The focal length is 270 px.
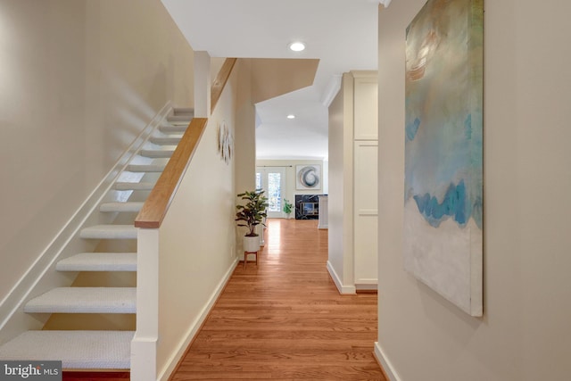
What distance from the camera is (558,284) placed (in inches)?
23.8

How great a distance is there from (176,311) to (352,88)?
2681mm

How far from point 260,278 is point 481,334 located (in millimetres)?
2845

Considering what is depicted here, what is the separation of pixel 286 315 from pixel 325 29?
2.44m

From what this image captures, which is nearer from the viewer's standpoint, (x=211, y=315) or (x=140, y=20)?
(x=211, y=315)

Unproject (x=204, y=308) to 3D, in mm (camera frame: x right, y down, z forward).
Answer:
(-713, 1039, 2361)

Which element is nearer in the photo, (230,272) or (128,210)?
(128,210)

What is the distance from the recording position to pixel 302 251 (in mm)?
5031

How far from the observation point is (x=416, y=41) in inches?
48.4

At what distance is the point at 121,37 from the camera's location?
279 cm

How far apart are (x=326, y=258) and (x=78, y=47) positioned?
4.09m

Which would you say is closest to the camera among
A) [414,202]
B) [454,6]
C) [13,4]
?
[454,6]

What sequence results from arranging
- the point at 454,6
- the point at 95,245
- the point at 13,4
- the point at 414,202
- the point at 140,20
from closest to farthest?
the point at 454,6
the point at 414,202
the point at 13,4
the point at 95,245
the point at 140,20

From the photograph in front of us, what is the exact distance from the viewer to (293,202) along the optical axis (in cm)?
1074

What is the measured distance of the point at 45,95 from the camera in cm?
192

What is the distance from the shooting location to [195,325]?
2100mm

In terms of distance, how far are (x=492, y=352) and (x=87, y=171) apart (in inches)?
113

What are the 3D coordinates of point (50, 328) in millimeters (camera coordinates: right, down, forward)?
(-1769, 1041, 2014)

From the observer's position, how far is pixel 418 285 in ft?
4.13

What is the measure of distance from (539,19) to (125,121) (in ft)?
10.7

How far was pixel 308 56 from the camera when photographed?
8.32 feet

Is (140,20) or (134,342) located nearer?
(134,342)

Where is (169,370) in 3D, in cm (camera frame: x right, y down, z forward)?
(-70, 109, 162)
